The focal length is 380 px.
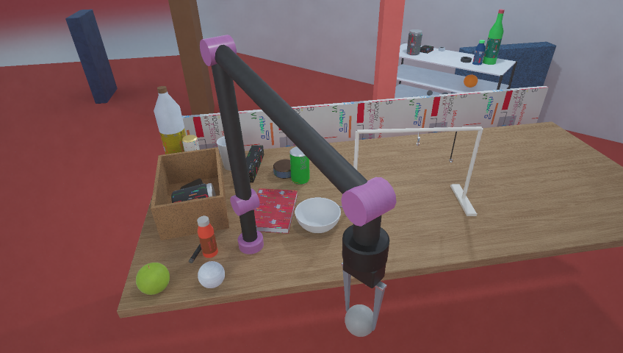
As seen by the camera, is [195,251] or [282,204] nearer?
[195,251]

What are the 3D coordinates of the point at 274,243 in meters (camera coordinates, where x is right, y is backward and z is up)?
(-0.107, -1.111, -0.195)

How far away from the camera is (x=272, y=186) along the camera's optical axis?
1.350 m

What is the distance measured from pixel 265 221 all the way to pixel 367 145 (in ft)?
2.011

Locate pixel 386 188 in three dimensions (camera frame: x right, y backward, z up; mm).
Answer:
(108, -548, -17)

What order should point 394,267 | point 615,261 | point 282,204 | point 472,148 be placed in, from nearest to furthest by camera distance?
point 394,267, point 282,204, point 472,148, point 615,261

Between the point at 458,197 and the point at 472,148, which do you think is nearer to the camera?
the point at 458,197

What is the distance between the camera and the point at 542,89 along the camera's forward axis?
1.742 metres

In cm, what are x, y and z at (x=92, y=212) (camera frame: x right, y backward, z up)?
(-137.4, -241.1, -22.9)

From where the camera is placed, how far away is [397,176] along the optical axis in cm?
138.5

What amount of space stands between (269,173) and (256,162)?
0.066 m

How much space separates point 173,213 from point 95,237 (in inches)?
56.86

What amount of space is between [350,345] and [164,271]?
98.9 centimetres

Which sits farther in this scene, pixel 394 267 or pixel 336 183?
pixel 394 267

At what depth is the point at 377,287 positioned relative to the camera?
62.7 centimetres

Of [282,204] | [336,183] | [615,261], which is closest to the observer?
[336,183]

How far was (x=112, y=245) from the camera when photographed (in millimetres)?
2166

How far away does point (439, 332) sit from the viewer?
1677 millimetres

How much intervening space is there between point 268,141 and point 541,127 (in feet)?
3.931

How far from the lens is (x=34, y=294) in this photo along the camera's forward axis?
1888 mm

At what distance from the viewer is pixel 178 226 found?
111.9cm

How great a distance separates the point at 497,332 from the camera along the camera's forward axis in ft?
5.484

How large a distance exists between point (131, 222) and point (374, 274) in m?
2.100
